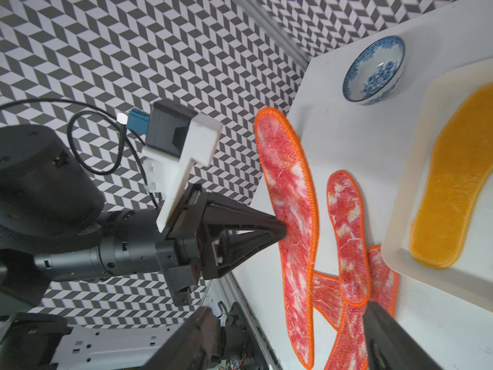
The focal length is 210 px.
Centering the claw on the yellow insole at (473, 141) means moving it 25.4 centimeters right and 2.5 centimeters up.
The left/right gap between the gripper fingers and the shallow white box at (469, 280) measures 22.2 centimeters right.
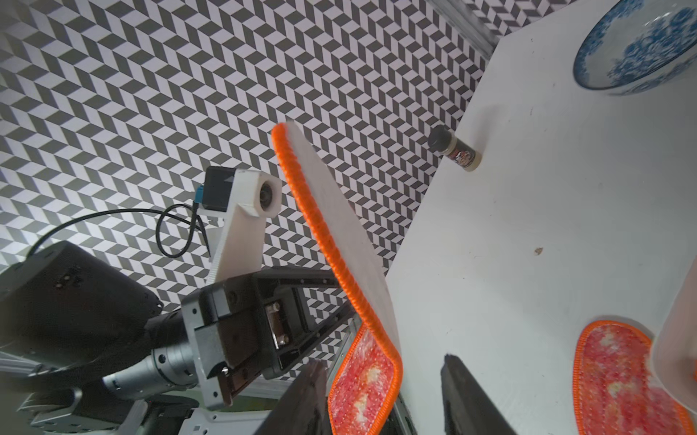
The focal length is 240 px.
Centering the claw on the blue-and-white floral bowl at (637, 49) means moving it 31.0 centimeters right and 13.6 centimeters up.
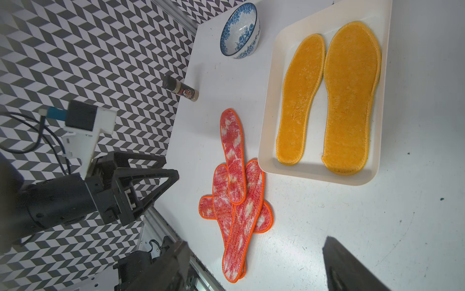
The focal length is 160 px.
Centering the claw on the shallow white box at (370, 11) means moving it 19.7 centimeters right and 15.9 centimeters up.
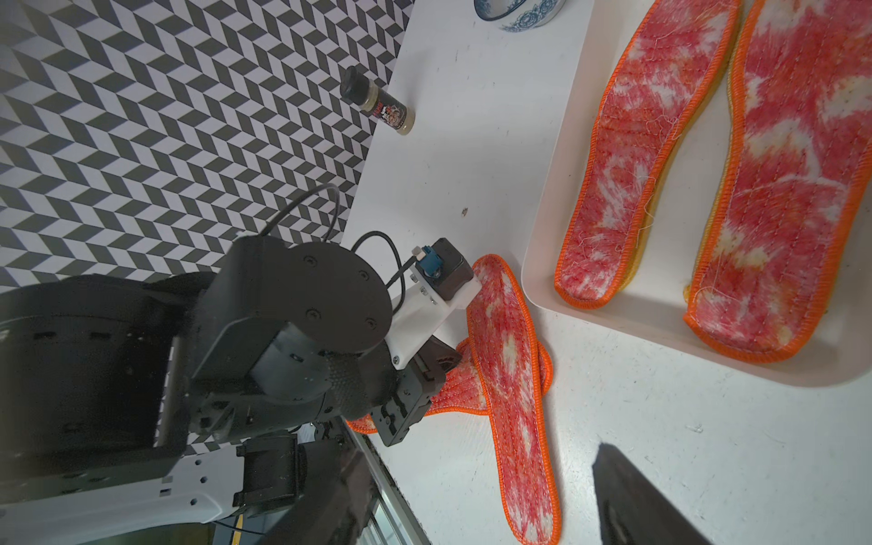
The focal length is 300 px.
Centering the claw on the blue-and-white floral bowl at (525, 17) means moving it 6.6 centimeters right and 17.5 centimeters up.
